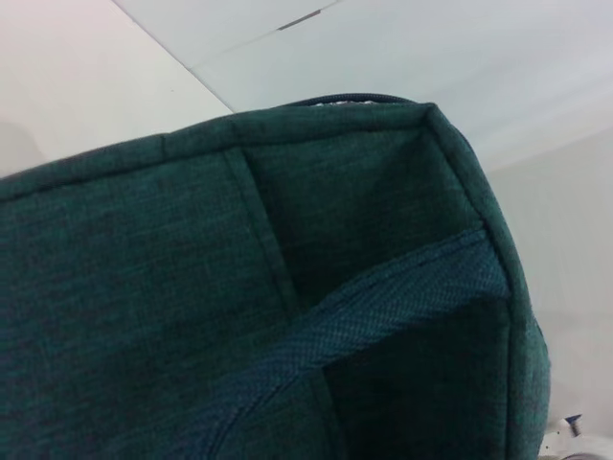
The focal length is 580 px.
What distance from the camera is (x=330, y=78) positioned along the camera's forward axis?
685 mm

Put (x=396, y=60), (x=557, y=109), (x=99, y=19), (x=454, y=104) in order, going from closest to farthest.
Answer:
(x=99, y=19)
(x=396, y=60)
(x=454, y=104)
(x=557, y=109)

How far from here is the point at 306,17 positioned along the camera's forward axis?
547mm

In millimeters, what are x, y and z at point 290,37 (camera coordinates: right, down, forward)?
(-9, -191, 573)

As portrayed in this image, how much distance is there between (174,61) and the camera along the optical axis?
558 mm

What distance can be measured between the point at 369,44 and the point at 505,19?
0.561ft

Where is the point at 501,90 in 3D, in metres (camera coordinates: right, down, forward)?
(0.312, -0.221, 0.914)

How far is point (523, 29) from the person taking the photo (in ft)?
2.359

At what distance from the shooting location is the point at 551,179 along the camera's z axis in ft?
4.926

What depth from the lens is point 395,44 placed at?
2.139ft

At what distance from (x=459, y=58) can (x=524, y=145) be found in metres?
0.673

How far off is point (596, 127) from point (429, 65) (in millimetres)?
840

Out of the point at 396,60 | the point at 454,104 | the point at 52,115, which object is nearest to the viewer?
the point at 52,115

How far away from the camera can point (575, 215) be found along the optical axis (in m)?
1.487

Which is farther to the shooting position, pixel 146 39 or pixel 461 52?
pixel 461 52

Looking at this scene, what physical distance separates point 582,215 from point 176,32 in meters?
1.277

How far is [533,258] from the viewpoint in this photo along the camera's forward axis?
150.4 centimetres

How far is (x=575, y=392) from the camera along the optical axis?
1481 mm

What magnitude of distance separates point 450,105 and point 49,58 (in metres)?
0.693

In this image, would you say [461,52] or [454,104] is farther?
[454,104]

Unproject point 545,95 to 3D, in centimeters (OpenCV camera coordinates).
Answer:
(41.8, -23.4, 100.4)

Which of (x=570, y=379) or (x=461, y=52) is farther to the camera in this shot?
(x=570, y=379)

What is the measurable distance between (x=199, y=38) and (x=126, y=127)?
16.8 cm
